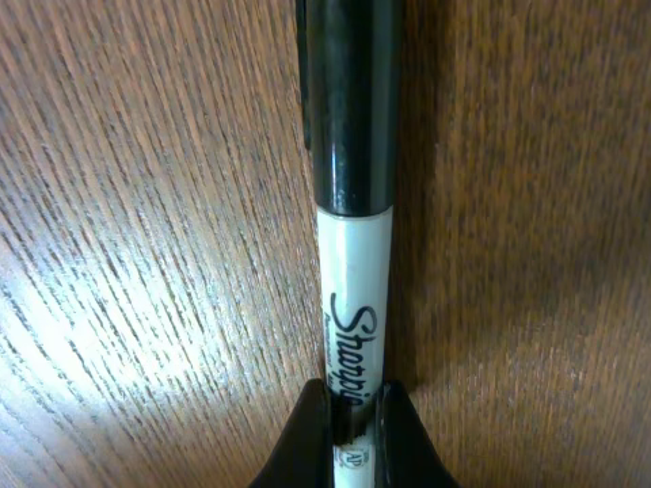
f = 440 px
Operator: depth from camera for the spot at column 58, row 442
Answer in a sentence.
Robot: The distance from the camera to the spot at column 58, row 442 comes out to 12.0 cm.
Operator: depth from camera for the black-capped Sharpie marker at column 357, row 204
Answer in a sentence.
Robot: The distance from the camera to the black-capped Sharpie marker at column 357, row 204 comes out to 6.7 cm.
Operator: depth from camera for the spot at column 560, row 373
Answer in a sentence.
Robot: The distance from the camera to the spot at column 560, row 373 comes out to 9.8 cm.
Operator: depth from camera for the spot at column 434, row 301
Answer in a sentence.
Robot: The distance from the camera to the spot at column 434, row 301 comes out to 8.8 cm.
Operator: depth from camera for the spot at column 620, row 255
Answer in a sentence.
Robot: The distance from the camera to the spot at column 620, row 255 comes out to 8.2 cm.
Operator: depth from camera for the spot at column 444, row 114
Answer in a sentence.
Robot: The distance from the camera to the spot at column 444, row 114 comes out to 7.1 cm.
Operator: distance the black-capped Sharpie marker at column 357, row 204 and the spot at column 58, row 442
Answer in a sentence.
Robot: In the real scene, the black-capped Sharpie marker at column 357, row 204 and the spot at column 58, row 442 are separated by 10.9 cm, point to point.
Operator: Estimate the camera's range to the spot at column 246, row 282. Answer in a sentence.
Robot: In this image, the depth of the spot at column 246, row 282 is roughly 9.2 cm.
